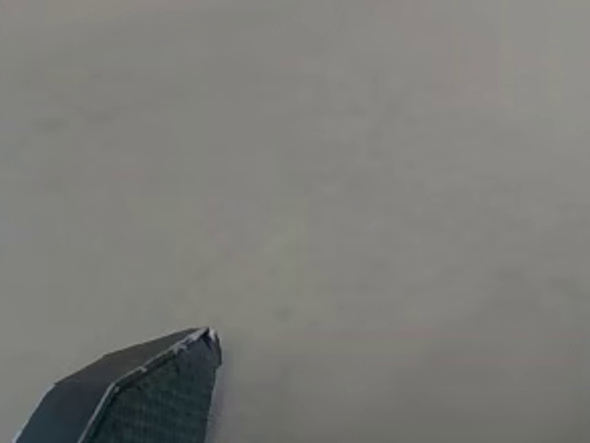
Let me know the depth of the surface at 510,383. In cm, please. 10.7 cm.
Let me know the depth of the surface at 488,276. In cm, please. 12.2 cm.
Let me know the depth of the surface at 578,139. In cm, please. 14.6 cm.
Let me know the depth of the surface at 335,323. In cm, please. 11.7 cm.
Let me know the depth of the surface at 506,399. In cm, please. 10.5 cm.
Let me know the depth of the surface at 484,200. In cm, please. 13.4 cm.
